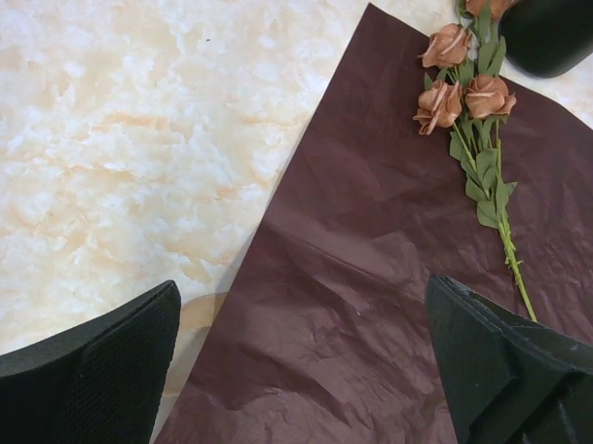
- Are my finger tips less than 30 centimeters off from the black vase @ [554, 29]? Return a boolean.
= false
